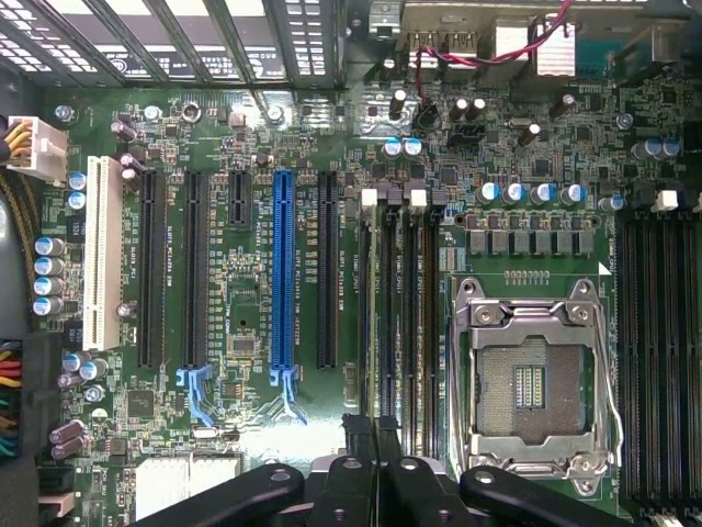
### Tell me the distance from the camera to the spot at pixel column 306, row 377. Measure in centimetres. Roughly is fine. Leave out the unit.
20

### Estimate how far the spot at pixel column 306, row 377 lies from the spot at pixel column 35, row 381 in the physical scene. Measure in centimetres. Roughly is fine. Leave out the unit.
12

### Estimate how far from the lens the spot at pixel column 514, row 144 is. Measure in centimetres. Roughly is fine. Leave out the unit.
21

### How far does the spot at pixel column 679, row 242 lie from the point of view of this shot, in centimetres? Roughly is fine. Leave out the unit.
21

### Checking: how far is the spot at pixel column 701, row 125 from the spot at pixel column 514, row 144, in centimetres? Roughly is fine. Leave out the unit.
10

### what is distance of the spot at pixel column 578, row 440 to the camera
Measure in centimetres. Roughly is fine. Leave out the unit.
20

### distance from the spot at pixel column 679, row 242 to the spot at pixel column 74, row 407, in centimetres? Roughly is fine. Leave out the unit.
30

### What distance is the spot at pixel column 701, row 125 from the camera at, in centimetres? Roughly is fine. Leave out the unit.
21

